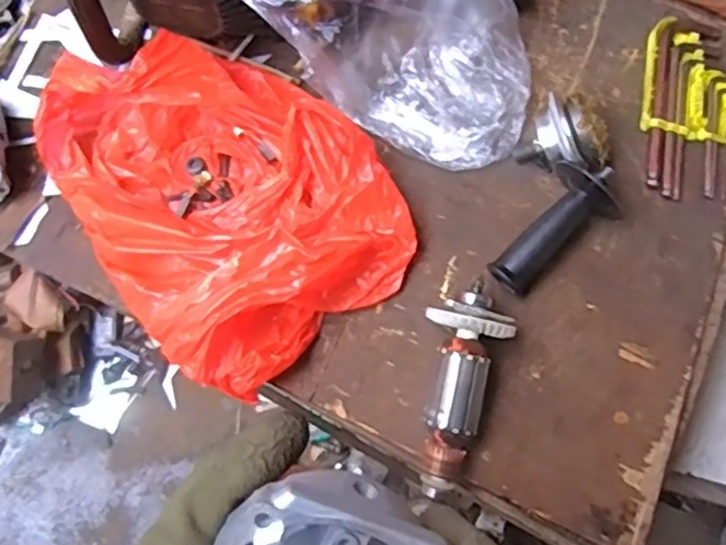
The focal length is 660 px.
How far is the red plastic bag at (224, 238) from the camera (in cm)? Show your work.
Opposite edges: (64, 54), (300, 357)
Physical size: about 32.1 cm
Size in pixels = sqrt((300 - 64)^2 + (357 - 54)^2) = 384 px
Distance = focal length * physical size / size in pixels = 660 * 32.1 / 384 = 55.2 cm
